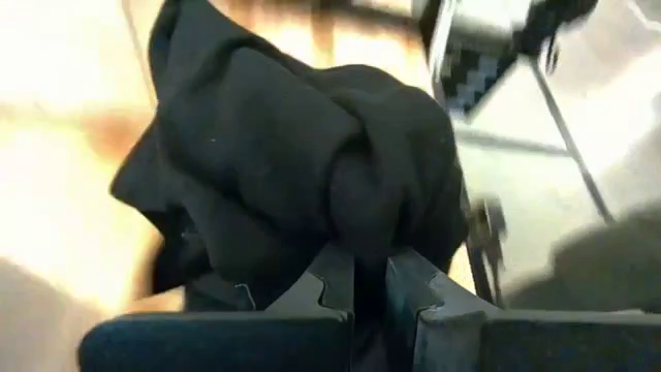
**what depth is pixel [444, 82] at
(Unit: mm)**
781

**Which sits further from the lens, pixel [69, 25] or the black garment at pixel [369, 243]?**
pixel [69, 25]

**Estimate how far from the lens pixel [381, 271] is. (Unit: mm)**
82

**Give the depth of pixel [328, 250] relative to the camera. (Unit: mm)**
88

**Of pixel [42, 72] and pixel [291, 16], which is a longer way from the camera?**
pixel [291, 16]

